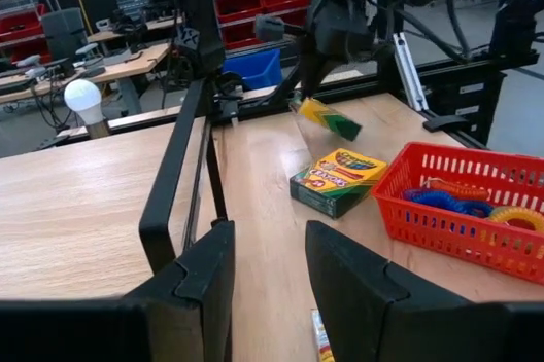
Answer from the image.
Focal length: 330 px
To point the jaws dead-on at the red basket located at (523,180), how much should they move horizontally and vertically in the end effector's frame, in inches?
right 10.0 and down 2.0

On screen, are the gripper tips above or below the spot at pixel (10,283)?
above

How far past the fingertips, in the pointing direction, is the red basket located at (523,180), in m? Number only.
0.195

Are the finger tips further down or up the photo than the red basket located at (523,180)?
down

